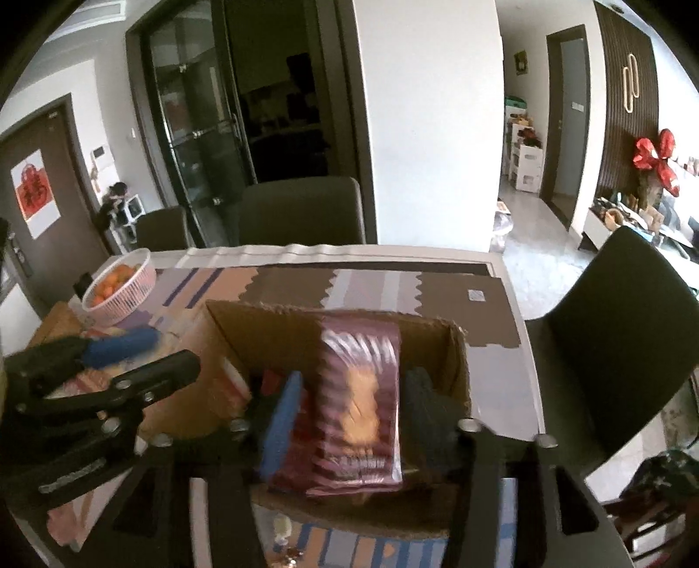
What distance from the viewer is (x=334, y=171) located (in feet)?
4.687

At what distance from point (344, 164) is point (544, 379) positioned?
4.412 ft

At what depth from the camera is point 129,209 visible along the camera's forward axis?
57.83 inches

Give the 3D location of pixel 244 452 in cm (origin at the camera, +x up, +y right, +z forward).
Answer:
(-4.3, -3.1, 6.3)

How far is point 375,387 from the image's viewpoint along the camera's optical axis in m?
0.118

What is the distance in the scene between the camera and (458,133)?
0.936m

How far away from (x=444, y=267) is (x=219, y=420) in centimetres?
44.2

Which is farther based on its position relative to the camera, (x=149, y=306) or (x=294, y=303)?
(x=149, y=306)

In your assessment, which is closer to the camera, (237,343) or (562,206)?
(237,343)

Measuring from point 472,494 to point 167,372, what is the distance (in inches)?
5.11

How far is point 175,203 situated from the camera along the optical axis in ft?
5.308

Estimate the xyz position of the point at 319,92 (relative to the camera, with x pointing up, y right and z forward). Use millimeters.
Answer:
(1119, -185, 1123)

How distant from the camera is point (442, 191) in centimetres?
114.6

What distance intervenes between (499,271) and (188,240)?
860 millimetres

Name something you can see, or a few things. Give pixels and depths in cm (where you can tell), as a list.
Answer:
- glossy maroon snack packet (361,411)
- cardboard box (271,337): 24.5 cm

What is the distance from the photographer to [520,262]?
5.401 ft

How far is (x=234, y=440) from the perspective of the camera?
0.067 m

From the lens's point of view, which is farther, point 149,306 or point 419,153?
point 419,153
